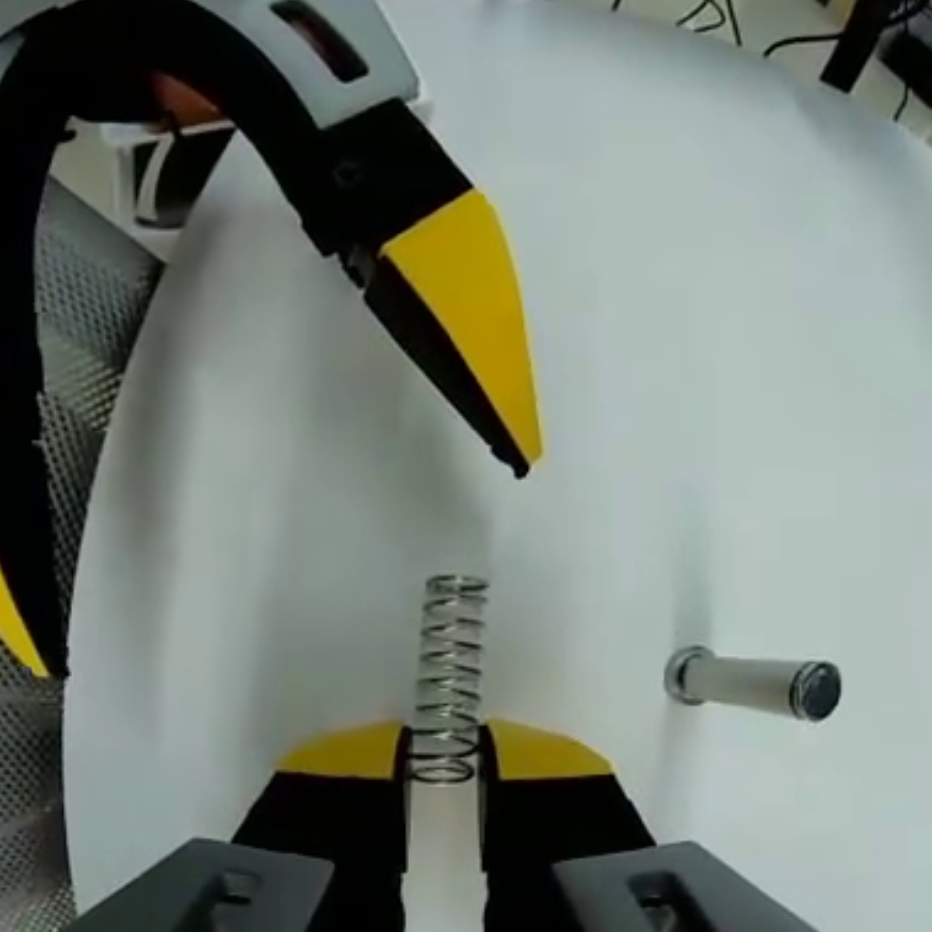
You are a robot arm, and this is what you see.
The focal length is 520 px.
In the real world, how wide is the spring? Measure in mm. Number only. Answer: 16
I'd like the distance from the camera to the spring. Measure in mm. Number only. Answer: 128
